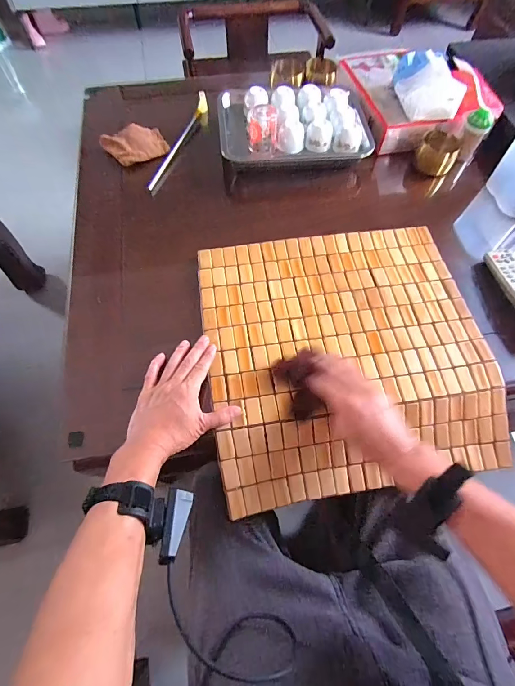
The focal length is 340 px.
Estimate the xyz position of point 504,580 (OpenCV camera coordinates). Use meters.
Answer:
(0.233, 0.224, 0.324)

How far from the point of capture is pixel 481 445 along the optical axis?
1.624 ft

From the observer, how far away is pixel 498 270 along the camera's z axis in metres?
0.557

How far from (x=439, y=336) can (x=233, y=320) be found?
316 millimetres

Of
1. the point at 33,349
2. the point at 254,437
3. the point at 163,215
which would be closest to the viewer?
the point at 254,437

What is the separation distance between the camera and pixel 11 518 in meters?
0.819

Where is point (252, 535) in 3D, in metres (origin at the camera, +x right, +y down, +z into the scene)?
(-0.007, 0.272, 0.485)

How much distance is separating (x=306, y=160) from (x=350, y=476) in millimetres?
603

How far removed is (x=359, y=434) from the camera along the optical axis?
40.9cm

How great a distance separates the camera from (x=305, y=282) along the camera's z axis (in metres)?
0.565

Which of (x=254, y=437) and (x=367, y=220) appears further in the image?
(x=367, y=220)

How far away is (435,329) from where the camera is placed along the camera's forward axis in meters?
0.530

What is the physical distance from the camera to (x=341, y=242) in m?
0.599

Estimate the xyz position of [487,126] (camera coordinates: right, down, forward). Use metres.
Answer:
(0.442, -0.417, 0.661)

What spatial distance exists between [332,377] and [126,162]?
59.9 cm

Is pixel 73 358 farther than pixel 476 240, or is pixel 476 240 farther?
pixel 476 240

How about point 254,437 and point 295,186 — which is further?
point 295,186

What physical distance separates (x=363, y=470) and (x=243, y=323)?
274 mm

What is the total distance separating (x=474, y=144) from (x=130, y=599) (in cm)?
90.8

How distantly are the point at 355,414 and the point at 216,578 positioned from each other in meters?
0.287

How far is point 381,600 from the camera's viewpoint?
43.1 cm

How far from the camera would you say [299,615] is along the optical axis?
0.411m

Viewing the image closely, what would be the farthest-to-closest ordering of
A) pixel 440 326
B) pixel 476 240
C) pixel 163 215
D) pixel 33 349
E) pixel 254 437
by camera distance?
pixel 33 349 → pixel 476 240 → pixel 163 215 → pixel 440 326 → pixel 254 437
